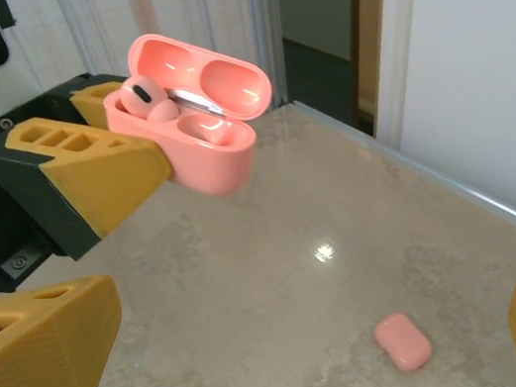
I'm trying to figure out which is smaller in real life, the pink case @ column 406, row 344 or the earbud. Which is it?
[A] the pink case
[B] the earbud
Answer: [B] the earbud
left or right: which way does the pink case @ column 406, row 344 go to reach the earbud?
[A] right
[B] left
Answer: [B] left
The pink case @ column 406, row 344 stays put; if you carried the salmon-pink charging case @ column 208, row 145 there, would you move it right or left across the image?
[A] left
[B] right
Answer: [B] right
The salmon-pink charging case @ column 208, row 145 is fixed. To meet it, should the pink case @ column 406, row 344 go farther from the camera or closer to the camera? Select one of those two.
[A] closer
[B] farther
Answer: [A] closer
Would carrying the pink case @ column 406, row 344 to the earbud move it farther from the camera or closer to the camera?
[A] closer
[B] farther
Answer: [A] closer
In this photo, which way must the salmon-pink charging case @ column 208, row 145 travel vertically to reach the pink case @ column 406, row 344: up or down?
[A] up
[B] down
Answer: [B] down
